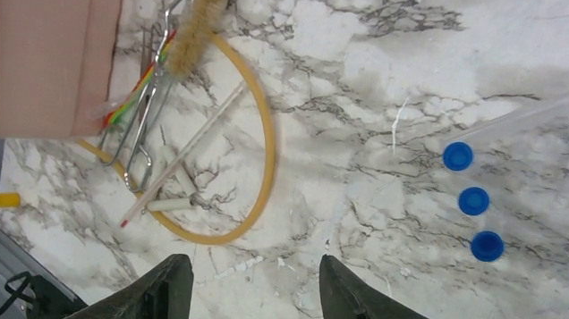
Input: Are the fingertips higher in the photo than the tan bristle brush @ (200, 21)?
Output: No.
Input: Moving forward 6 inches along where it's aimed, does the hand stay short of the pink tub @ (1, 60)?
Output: yes
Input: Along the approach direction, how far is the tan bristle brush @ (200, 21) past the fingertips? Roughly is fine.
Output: Looks like 10 inches.
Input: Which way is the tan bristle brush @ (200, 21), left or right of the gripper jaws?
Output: It's left for the tan bristle brush @ (200, 21).
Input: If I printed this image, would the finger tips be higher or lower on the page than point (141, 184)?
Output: The finger tips are lower in the image.
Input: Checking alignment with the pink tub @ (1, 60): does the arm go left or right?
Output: The answer is left.
